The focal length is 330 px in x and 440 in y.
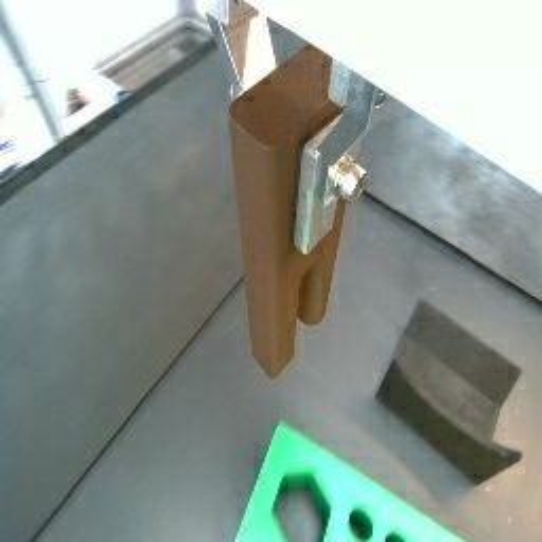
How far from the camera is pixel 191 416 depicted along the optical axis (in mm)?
383

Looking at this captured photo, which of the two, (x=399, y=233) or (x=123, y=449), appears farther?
(x=399, y=233)

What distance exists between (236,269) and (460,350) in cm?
29.1

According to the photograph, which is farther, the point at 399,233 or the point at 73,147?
the point at 399,233

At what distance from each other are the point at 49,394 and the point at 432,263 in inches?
19.68

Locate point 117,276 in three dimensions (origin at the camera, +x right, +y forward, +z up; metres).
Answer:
(-0.165, 0.370, -0.002)

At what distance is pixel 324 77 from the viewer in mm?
129

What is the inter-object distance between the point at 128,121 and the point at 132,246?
10.8cm

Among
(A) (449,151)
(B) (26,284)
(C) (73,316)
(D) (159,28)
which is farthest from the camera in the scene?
(D) (159,28)

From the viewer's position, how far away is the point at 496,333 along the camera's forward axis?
43.0cm

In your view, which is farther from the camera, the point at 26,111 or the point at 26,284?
the point at 26,111

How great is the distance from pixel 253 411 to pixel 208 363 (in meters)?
0.073

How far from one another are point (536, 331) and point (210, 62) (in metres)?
0.505

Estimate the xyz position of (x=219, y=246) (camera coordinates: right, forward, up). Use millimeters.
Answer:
(-61, 445, 27)

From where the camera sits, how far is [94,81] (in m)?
0.557

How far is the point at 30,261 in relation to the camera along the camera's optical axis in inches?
12.66

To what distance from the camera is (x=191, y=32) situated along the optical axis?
874 mm

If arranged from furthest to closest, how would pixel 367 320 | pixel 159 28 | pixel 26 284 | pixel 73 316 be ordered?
pixel 159 28, pixel 367 320, pixel 73 316, pixel 26 284

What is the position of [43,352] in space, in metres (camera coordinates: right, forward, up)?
(-0.221, 0.328, -0.059)

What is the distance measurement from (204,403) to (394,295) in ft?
0.909

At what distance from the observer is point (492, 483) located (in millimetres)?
347

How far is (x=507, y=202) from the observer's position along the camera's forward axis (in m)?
0.456

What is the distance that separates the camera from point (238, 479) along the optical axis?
0.352 meters
